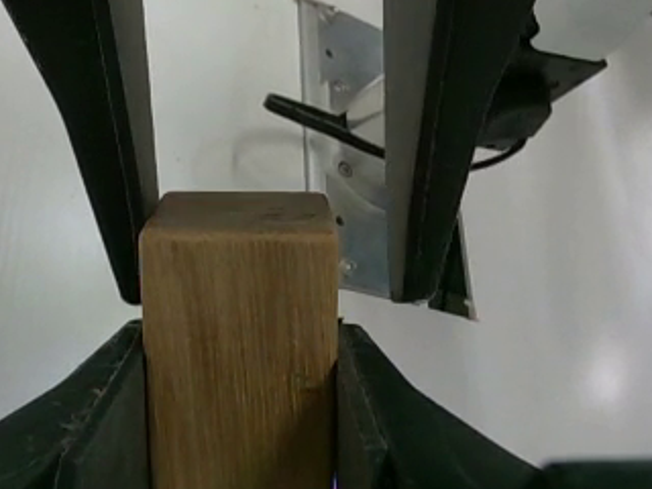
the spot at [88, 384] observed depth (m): 0.109
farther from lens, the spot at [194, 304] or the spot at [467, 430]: spot at [194, 304]
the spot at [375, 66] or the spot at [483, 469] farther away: spot at [375, 66]
